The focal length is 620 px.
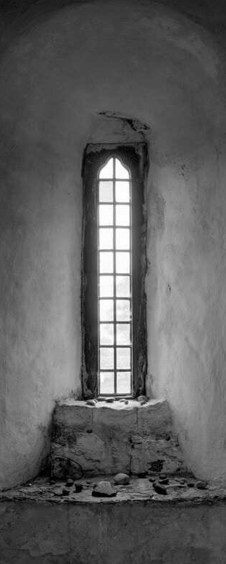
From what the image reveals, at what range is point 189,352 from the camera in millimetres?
3332

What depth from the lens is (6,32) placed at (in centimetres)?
306

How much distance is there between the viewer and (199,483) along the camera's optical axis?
3120 millimetres

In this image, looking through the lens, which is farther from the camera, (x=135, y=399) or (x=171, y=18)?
(x=135, y=399)

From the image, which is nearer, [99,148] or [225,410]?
[225,410]

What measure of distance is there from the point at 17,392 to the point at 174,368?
0.88 meters

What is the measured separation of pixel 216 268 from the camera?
3.16 metres

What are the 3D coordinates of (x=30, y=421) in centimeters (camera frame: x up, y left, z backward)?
(-74, 44, -326)

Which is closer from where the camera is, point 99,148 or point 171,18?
point 171,18

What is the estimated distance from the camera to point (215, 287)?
10.4 ft

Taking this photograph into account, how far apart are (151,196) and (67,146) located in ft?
1.88

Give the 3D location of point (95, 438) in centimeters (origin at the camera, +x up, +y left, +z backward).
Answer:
(-86, 9, -336)

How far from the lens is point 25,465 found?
3231mm

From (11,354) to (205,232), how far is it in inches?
46.9

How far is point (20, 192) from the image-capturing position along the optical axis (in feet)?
10.8

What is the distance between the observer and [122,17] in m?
3.17

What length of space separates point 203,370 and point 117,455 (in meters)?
0.68

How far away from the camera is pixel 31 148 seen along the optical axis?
336cm

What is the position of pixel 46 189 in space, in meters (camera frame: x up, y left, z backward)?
(0.51, 0.37, -3.46)

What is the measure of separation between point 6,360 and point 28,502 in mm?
711

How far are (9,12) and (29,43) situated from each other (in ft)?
0.54
